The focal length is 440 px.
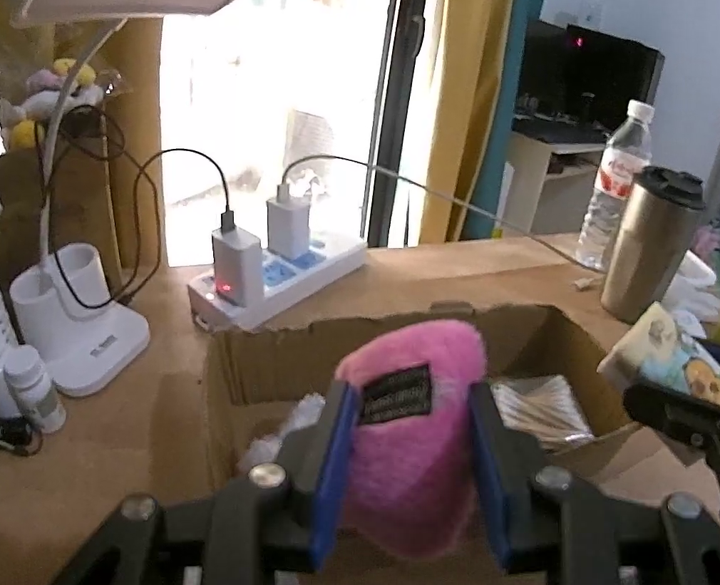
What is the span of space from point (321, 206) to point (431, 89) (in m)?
1.206

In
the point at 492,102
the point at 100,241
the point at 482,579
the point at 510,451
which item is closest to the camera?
the point at 510,451

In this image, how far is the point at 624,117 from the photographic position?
1.484m

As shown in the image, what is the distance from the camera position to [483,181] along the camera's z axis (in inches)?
45.50

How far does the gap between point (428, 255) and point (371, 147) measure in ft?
2.942

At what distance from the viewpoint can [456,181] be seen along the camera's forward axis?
1087 millimetres

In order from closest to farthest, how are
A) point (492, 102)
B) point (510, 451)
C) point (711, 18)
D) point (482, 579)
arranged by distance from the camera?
point (510, 451) < point (482, 579) < point (492, 102) < point (711, 18)

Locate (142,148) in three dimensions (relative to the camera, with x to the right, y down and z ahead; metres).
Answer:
(-0.255, -0.163, 0.441)

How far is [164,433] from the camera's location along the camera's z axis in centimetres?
27.8

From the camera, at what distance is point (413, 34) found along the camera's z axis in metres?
1.074

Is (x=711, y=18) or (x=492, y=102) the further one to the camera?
(x=711, y=18)

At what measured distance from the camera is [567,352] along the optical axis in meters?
0.314

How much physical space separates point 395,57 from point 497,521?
126.6 cm

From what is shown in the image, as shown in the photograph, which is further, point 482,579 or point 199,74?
point 199,74

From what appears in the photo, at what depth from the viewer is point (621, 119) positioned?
1496mm

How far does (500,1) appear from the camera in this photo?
85.2 cm

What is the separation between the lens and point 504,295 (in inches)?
18.05

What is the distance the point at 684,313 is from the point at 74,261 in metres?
0.626

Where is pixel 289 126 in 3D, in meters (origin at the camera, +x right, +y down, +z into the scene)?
(-0.335, -0.751, 1.876)

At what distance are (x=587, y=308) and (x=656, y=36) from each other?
1.903m

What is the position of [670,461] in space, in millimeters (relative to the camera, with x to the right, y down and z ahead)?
(247, 140, 269)

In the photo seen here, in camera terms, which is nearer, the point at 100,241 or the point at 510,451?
the point at 510,451

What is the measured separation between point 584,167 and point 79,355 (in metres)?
1.655
